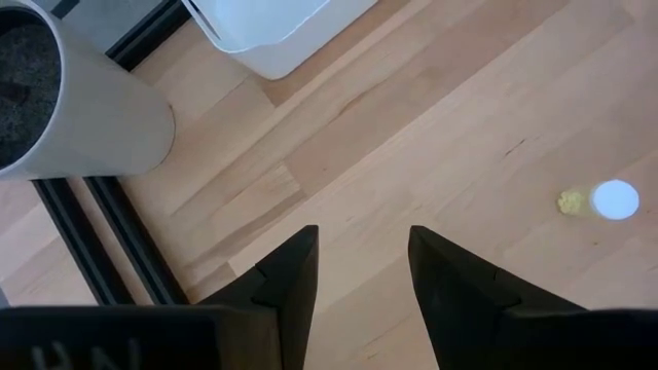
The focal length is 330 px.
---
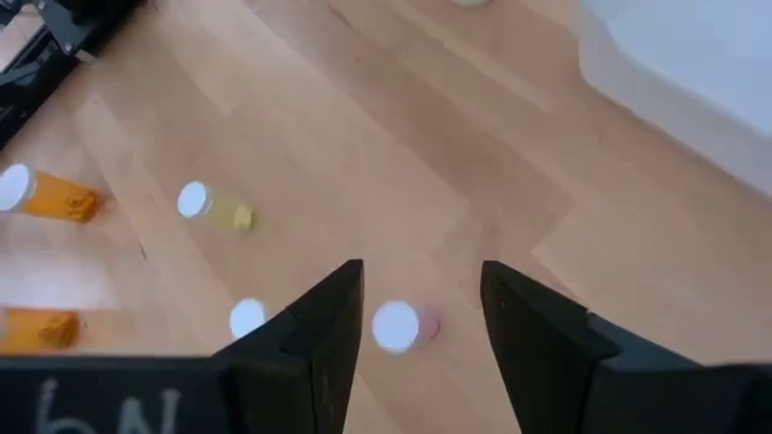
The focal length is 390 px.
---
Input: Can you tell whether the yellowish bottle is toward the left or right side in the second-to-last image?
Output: Right
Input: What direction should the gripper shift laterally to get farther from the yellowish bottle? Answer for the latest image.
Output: Right
